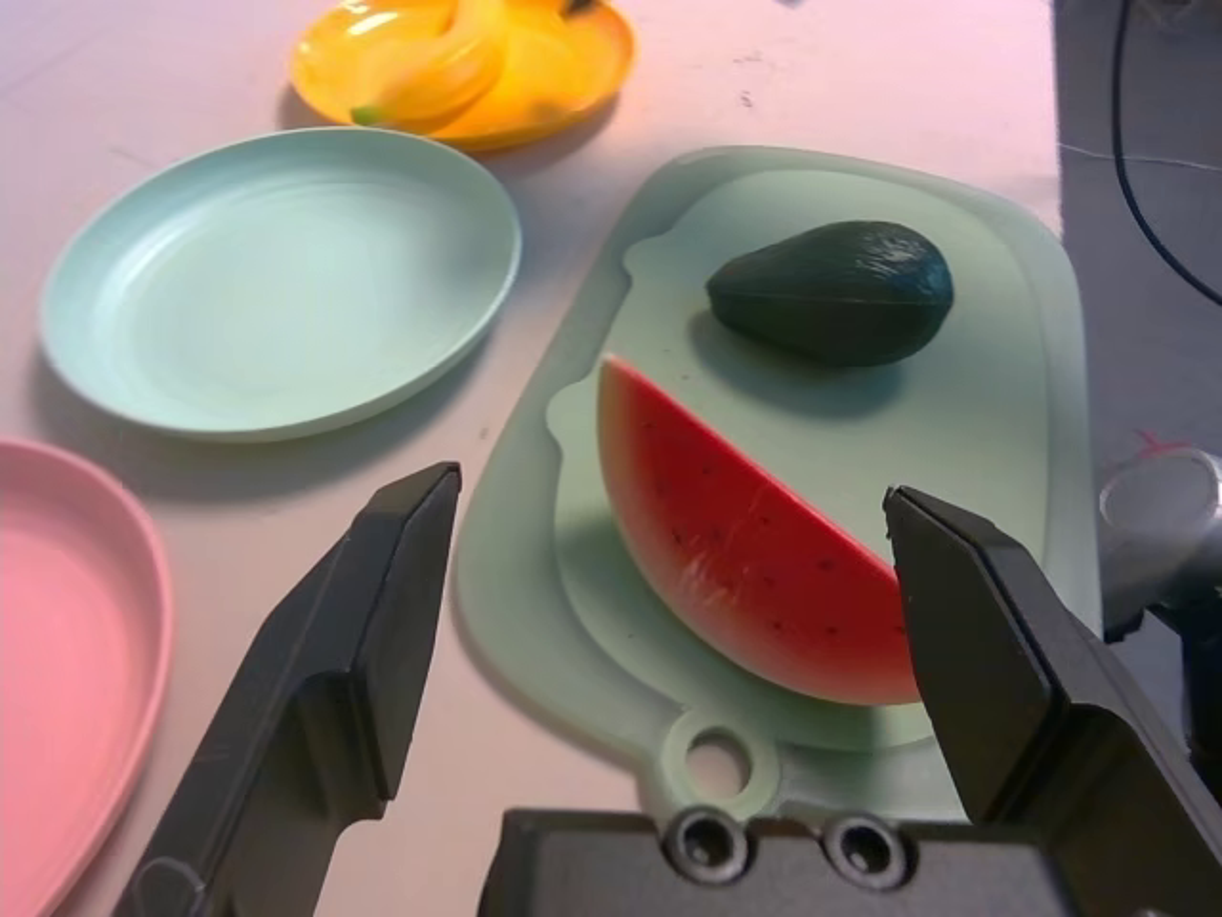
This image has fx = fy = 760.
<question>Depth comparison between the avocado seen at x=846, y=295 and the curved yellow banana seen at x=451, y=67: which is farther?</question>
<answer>curved yellow banana</answer>
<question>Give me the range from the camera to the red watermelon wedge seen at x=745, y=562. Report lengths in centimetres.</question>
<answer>19.4</answer>
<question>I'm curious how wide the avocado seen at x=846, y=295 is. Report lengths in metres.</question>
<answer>0.050</answer>
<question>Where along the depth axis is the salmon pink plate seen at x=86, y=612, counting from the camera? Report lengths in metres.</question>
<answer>0.235</answer>
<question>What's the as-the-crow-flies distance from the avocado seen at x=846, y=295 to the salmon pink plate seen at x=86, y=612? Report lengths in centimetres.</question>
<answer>26.8</answer>
